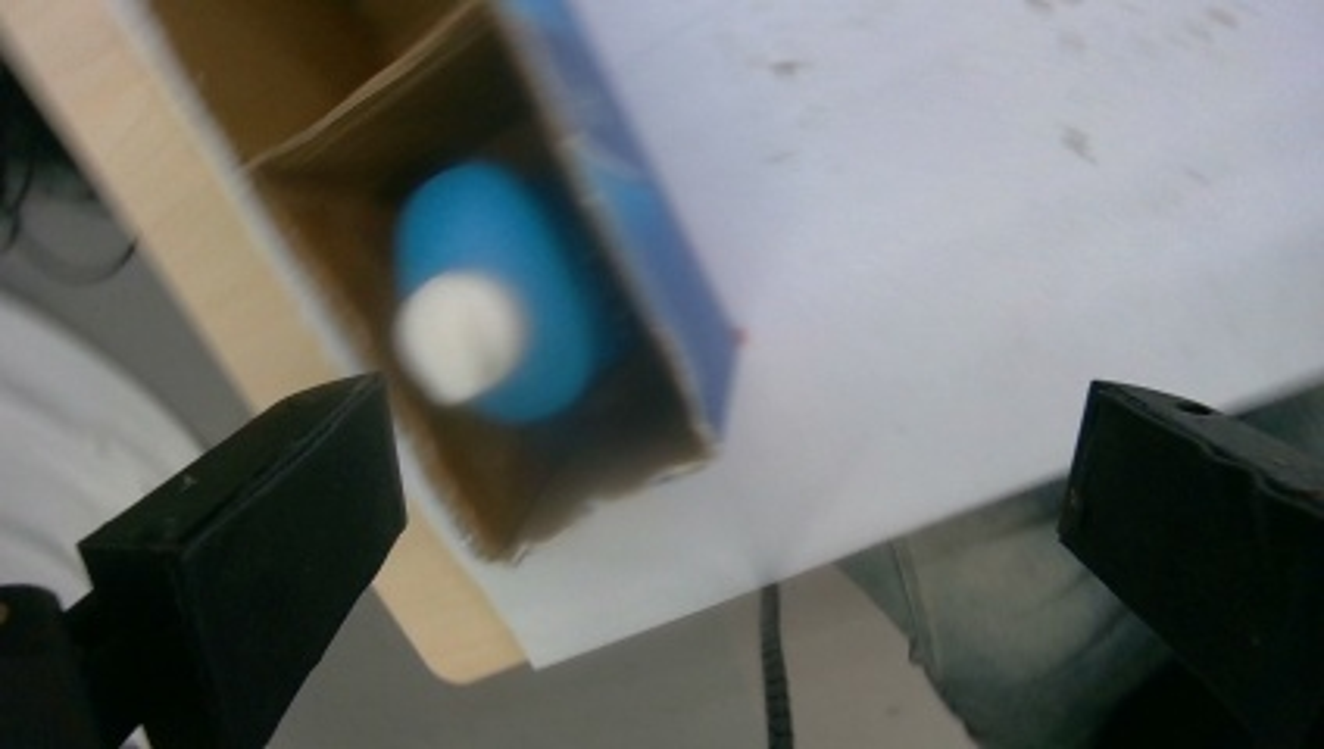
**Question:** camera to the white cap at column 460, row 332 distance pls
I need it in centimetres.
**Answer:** Approx. 17.5 centimetres.

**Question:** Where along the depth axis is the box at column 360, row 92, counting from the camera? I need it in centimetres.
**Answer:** Approx. 20.5 centimetres.

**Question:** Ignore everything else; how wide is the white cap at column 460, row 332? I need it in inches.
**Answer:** Approx. 1.4 inches.

